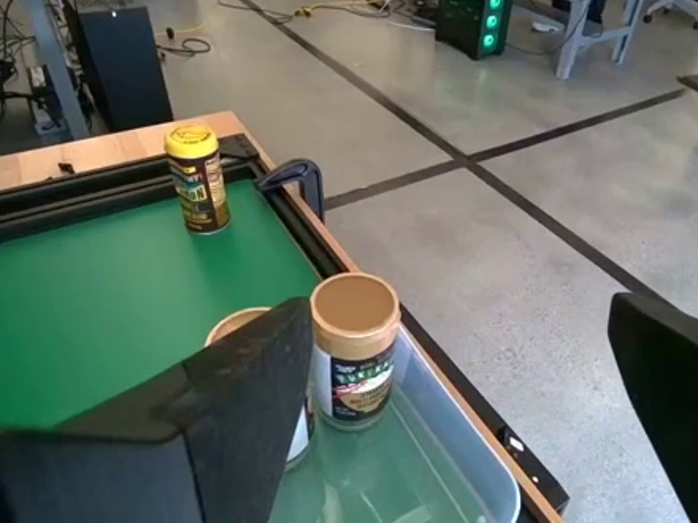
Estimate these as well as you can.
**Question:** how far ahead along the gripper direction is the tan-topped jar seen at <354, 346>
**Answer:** About 18.4 cm.

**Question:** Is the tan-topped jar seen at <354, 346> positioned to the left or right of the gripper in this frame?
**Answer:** Left for the tan-topped jar seen at <354, 346>.

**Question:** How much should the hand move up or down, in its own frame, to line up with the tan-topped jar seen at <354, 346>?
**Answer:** Move the gripper 12.5 cm down.

